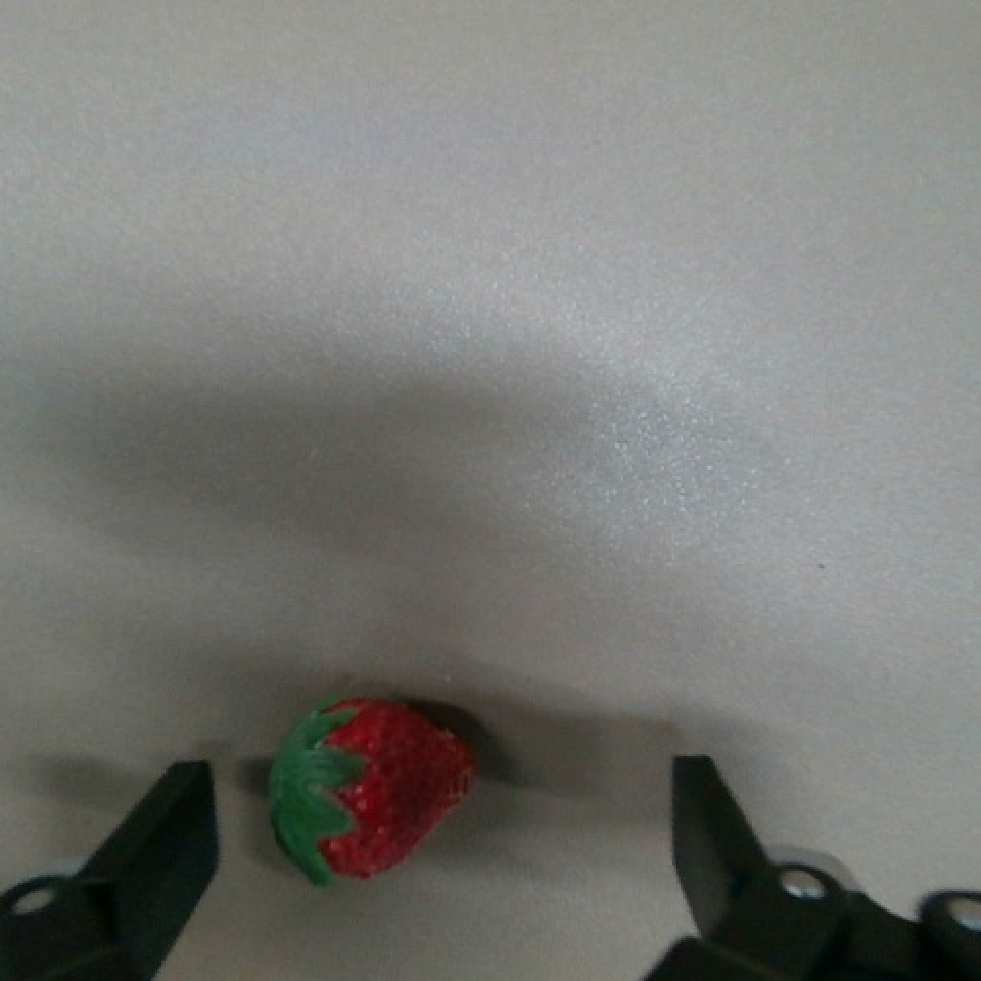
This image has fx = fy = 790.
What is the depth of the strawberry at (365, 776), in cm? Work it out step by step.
Actual size ≈ 3.3 cm
Opposite edges: (289, 857), (424, 715)
Size in the image = √((424 - 289)² + (857 - 715)²) = 196 px
Distance from the camera = focal length · actual size / size in the image = 790 · 3.3 / 196 = 13.3 cm
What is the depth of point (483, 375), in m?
0.148
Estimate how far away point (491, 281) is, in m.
0.146
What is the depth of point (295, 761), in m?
0.137
